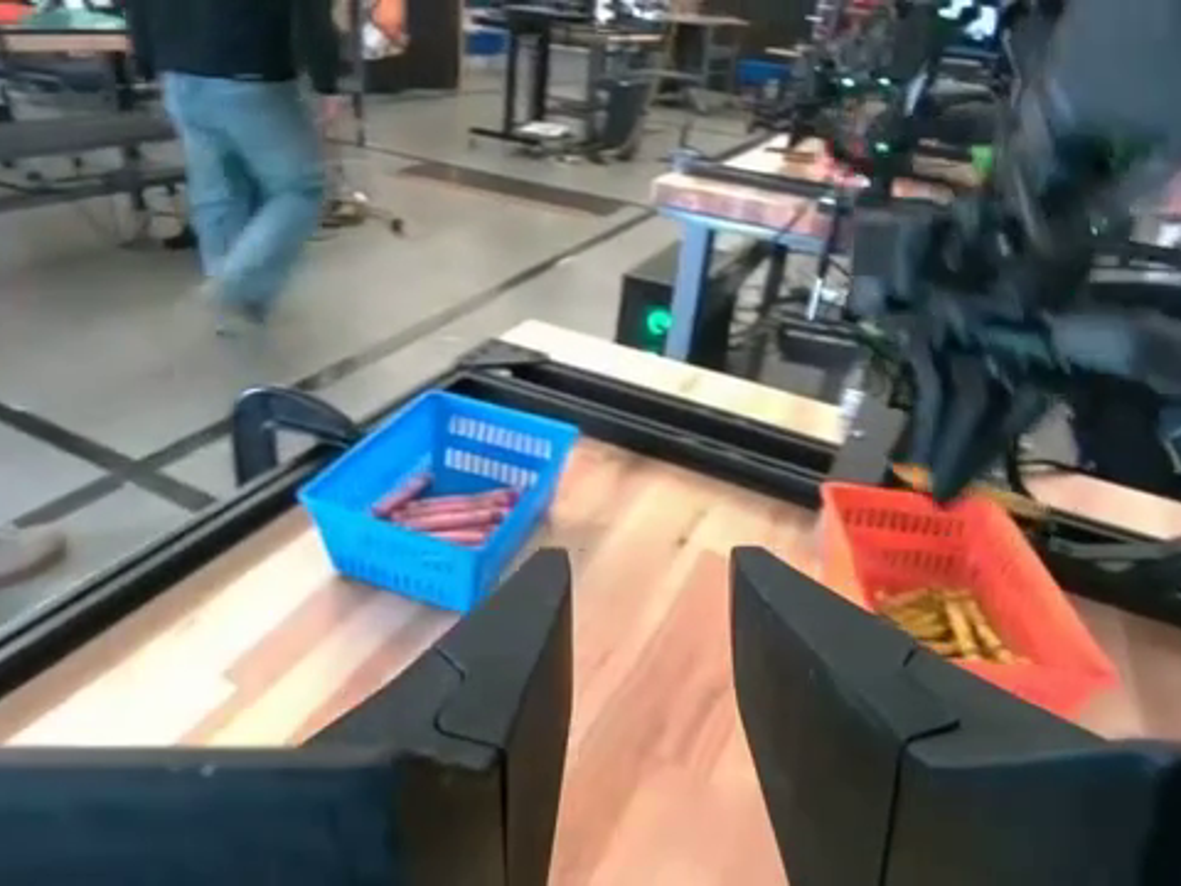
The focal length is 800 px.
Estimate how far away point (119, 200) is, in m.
3.671
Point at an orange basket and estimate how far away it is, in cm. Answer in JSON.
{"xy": [904, 542], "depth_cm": 49.4}
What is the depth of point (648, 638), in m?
0.442
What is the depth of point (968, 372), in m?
0.361
